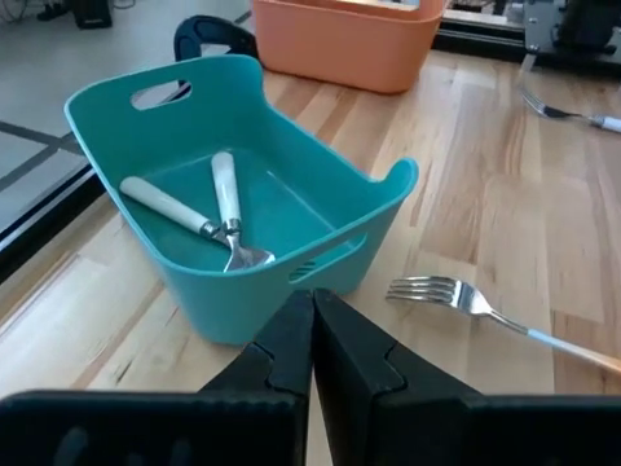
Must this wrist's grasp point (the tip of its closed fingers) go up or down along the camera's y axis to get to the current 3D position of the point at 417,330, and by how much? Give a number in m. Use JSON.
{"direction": "down", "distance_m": 0.036}

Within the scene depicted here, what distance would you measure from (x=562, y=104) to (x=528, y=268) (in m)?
0.271

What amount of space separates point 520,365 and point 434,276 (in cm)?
6.6

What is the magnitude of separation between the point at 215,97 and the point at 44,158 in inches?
73.31

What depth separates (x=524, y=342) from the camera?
0.803 ft

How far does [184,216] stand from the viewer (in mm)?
277

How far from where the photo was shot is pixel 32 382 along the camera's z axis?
20.2cm

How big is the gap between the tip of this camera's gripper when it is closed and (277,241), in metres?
0.176

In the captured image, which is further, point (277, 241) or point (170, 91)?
point (170, 91)

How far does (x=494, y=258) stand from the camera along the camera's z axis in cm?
29.2

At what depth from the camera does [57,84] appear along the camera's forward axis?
7.524 ft

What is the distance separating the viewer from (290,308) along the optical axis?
0.091 meters

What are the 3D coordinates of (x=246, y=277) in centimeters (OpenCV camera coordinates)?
(-2.6, 1.8, 16.9)

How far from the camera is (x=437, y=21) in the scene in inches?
16.38

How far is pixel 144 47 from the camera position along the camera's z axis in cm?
272.6

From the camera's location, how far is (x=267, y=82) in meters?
0.468

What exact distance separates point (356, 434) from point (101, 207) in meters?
0.287

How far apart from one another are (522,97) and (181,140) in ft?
1.210

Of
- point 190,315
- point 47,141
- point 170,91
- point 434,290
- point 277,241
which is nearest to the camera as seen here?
point 190,315

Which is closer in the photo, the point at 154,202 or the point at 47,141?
the point at 154,202

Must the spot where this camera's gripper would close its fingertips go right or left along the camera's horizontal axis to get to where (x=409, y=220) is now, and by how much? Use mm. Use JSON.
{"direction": "right", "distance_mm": 71}

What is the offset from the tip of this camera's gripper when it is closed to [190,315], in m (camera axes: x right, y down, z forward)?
(-0.061, 0.021, 0.094)

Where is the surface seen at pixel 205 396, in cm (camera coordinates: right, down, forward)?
(-0.9, 1.4, 3.4)

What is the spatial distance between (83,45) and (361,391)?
130.52 inches

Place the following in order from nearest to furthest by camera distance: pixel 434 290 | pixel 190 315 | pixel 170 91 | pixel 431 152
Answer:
1. pixel 190 315
2. pixel 434 290
3. pixel 170 91
4. pixel 431 152

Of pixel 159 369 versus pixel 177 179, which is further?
pixel 177 179

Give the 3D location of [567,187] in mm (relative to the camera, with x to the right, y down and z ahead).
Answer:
(208, -37, 357)
